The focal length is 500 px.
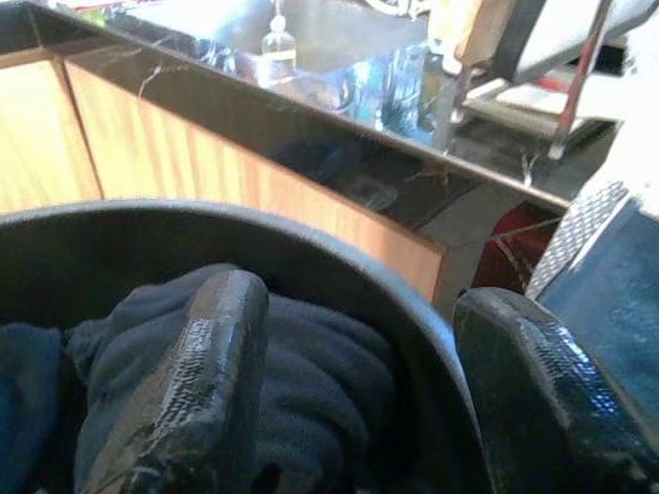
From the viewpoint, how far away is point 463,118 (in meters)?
0.518

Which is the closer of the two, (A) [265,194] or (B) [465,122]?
(B) [465,122]

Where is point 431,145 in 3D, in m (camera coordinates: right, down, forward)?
(0.099, -0.098, 0.480)

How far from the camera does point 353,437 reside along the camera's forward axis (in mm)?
156

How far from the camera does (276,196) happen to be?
2.447 ft

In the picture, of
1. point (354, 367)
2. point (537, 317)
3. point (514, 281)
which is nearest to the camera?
point (537, 317)

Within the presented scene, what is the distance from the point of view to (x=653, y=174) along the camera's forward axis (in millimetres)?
266

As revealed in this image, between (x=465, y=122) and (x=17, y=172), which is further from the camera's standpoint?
(x=17, y=172)

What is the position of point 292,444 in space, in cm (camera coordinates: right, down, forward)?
(-1.1, 5.7, 14.2)

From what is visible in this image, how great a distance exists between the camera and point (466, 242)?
0.496m

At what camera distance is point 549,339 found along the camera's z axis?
7.2cm

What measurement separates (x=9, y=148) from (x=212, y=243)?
1103 millimetres

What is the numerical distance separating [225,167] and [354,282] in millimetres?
650

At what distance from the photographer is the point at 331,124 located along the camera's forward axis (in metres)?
0.565

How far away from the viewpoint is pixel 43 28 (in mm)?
1015

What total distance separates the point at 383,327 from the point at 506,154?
31.9 centimetres

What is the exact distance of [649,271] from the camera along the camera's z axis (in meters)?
0.275

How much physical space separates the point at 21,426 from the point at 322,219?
513mm

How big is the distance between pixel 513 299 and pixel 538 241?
1.219 feet

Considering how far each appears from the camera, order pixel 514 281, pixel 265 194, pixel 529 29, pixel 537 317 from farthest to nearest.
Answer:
pixel 265 194, pixel 514 281, pixel 529 29, pixel 537 317

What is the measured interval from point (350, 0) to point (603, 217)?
34.46 inches

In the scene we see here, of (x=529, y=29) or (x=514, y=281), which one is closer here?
(x=529, y=29)

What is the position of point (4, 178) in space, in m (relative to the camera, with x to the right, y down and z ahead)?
(-0.738, -0.156, 1.106)
